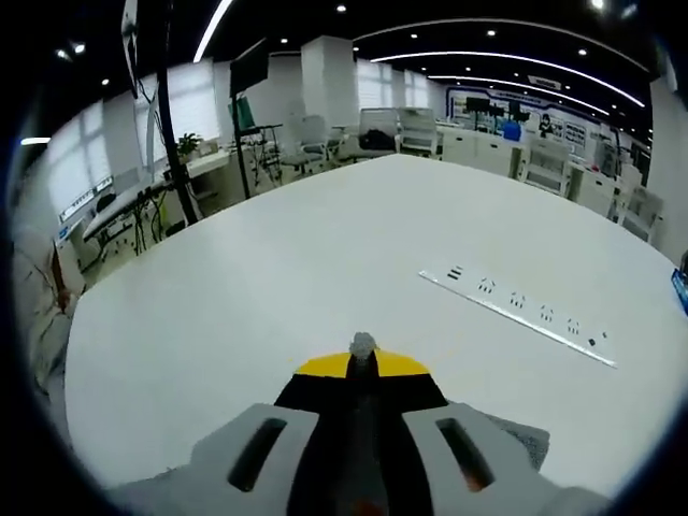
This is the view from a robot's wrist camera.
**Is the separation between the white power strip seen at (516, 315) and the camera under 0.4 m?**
yes

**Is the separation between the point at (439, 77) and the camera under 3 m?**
no

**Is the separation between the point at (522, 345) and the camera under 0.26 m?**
yes

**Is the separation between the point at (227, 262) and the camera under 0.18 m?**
no

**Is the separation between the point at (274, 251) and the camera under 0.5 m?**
yes

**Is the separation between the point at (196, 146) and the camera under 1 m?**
no

